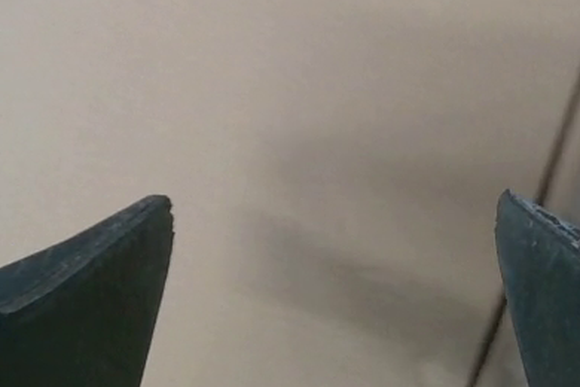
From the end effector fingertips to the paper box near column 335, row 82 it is 5.4cm.
